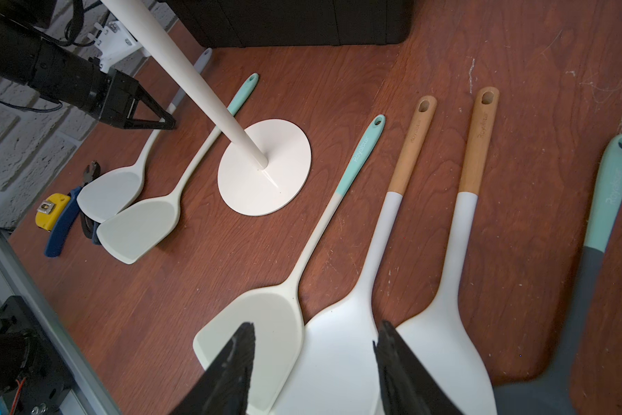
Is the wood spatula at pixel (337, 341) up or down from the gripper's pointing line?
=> It's down in the gripper's frame.
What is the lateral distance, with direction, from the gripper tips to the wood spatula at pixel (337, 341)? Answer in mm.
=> Should be 19mm right.
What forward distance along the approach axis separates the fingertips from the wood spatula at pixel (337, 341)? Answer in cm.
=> Close to 8.0cm.
